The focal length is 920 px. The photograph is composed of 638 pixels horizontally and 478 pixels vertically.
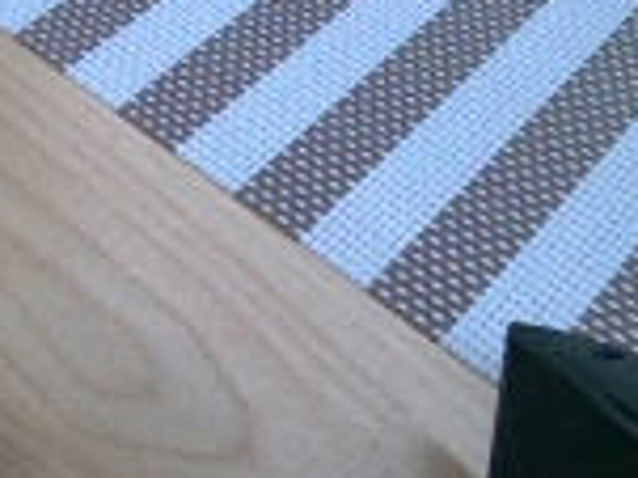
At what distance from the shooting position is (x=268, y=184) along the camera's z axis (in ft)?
0.43

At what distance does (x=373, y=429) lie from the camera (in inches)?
4.41

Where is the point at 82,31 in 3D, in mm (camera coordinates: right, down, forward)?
(-37, -32, 143)

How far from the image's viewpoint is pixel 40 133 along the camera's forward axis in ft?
0.43

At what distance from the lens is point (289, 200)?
0.13 metres

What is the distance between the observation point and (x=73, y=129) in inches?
5.16

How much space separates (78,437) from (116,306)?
0.02 metres

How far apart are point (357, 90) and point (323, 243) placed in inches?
1.13

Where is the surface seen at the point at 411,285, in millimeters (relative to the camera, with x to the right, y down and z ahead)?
(12, 6, 125)

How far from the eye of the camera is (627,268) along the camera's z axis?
0.13m

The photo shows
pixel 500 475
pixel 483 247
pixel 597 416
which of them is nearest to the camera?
pixel 597 416

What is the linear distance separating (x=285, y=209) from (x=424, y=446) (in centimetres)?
3.7

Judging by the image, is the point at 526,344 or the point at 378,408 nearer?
the point at 526,344

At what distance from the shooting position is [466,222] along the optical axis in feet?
0.43

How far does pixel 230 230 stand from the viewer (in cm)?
12.5

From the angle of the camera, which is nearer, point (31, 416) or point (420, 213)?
point (31, 416)

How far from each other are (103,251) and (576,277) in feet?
0.20

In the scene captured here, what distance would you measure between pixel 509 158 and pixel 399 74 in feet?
0.07

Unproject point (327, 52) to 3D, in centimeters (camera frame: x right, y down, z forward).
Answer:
(0.1, -2.8, 14.8)

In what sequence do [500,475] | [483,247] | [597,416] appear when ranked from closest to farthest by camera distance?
[597,416] < [500,475] < [483,247]

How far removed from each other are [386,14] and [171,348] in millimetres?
70

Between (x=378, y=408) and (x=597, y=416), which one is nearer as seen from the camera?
(x=597, y=416)

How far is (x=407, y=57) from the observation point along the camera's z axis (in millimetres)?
150
